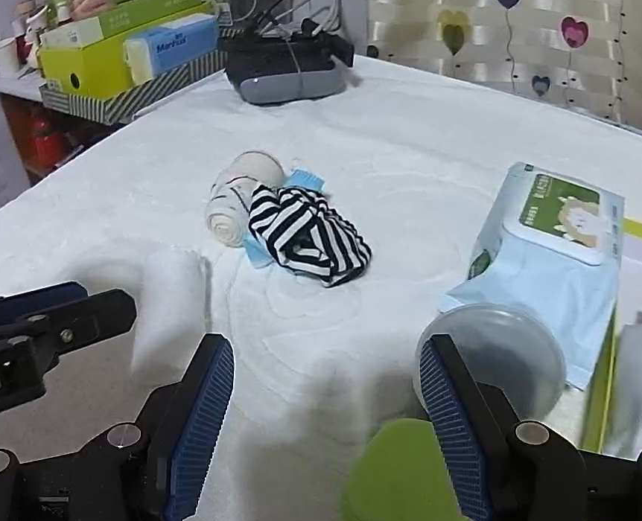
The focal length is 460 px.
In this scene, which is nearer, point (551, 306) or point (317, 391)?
point (551, 306)

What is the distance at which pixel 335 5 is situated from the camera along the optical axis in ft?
2.59

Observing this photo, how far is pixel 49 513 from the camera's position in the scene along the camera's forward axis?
0.211 ft

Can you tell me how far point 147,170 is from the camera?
0.43 meters

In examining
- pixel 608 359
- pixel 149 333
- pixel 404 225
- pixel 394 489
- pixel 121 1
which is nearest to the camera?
pixel 394 489

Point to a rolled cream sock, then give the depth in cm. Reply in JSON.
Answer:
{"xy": [238, 197], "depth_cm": 31.4}

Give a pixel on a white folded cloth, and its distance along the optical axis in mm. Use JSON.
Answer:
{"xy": [173, 298], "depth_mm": 268}

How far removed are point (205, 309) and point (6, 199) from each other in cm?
111.3

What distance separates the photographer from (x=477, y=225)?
1.129 ft

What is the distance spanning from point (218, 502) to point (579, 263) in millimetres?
220

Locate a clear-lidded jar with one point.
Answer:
[497, 357]

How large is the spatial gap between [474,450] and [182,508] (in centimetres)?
5.4

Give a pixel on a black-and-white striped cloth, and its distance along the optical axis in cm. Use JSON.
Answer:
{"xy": [307, 238], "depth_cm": 28.4}

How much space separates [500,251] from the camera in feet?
0.75

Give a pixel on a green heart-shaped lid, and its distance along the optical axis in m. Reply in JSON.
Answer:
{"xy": [401, 499], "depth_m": 0.146}

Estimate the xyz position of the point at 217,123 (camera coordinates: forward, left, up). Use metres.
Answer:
(0.492, 0.117, 0.153)

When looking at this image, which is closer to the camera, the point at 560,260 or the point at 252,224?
the point at 560,260

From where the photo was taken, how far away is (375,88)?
547mm

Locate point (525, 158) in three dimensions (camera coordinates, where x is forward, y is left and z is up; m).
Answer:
(0.413, -0.202, 0.099)

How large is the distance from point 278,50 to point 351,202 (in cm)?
24.8

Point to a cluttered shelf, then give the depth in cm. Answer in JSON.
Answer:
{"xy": [118, 59], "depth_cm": 56.9}

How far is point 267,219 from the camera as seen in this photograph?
28.4cm

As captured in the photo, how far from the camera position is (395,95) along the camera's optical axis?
1.732ft
